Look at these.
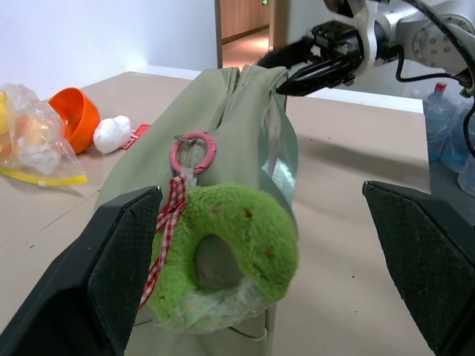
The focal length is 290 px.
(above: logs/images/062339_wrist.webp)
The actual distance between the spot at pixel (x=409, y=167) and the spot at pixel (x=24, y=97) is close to 53.3 centimetres.
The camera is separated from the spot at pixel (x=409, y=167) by 40.2 centimetres.
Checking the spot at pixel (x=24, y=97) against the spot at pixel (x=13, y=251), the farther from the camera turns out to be the spot at pixel (x=24, y=97).
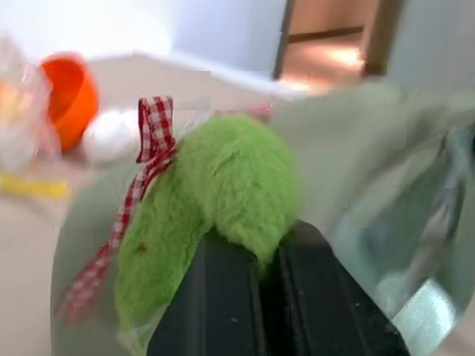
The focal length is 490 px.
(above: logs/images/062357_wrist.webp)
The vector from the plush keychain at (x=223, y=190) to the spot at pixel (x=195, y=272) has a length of 2.0 centimetres.
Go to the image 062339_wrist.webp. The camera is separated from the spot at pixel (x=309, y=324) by 22.0 centimetres.
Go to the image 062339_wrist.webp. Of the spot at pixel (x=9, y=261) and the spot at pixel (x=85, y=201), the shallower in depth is the spot at pixel (x=9, y=261).
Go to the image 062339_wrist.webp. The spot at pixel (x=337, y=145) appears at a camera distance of 45.9 centimetres.
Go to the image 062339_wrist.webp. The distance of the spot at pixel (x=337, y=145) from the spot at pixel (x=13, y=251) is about 43.5 centimetres.
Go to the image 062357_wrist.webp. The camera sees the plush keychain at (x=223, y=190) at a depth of 8.7 centimetres.
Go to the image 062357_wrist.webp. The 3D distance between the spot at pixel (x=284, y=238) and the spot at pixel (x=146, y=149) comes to 5.0 centimetres.
